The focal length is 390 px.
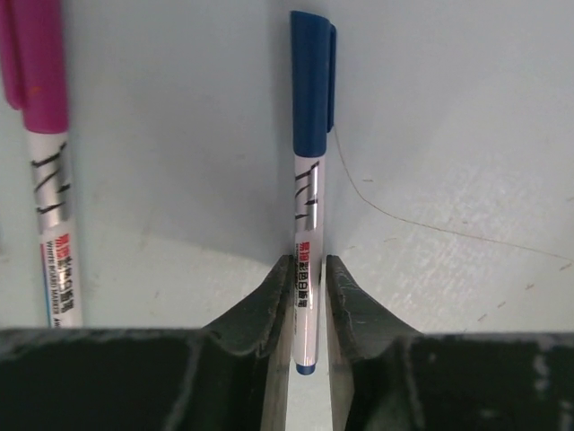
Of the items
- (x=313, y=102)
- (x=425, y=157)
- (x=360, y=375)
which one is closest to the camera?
(x=360, y=375)

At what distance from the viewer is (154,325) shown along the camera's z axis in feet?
0.517

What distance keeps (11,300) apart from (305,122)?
0.122 meters

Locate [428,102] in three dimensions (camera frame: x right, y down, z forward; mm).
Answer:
(49, -39, 130)

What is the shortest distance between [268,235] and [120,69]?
71 millimetres

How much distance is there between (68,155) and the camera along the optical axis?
119 mm

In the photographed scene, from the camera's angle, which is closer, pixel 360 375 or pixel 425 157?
pixel 360 375

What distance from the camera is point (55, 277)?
13.1cm

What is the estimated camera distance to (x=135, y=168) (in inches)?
5.03

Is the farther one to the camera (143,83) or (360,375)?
(143,83)

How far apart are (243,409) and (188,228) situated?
0.091m

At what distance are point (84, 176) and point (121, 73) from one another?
0.116 feet

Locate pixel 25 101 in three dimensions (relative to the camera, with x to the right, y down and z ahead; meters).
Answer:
(-0.069, -0.030, 0.108)

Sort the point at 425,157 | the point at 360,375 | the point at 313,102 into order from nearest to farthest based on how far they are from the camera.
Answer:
the point at 360,375
the point at 313,102
the point at 425,157

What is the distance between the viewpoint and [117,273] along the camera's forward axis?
14.5cm

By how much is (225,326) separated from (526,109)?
0.425ft

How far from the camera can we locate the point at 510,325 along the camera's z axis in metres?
0.186

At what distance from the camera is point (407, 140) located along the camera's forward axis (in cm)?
13.5

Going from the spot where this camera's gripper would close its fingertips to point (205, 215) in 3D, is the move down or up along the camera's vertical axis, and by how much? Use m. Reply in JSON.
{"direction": "up", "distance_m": 0.018}

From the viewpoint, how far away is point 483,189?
5.83 inches

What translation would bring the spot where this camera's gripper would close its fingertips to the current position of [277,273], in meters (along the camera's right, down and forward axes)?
(-0.012, 0.000, -0.030)

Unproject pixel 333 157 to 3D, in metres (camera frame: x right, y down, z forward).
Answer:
(0.016, -0.020, 0.135)

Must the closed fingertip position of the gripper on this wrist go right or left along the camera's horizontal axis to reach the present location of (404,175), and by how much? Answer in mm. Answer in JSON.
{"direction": "right", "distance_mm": 35}

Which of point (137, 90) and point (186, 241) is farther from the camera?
point (186, 241)

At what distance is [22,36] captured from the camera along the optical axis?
10.0 cm

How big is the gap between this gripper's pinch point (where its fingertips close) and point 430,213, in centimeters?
5.2
